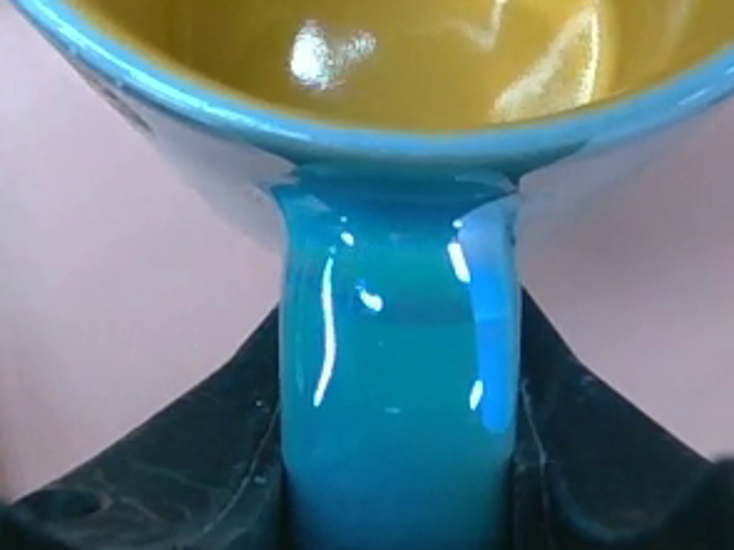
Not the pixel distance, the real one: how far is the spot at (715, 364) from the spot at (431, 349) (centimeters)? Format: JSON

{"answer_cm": 23.7}

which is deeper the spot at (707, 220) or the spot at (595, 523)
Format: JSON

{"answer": "spot at (707, 220)"}

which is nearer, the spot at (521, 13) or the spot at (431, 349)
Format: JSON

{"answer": "spot at (431, 349)"}

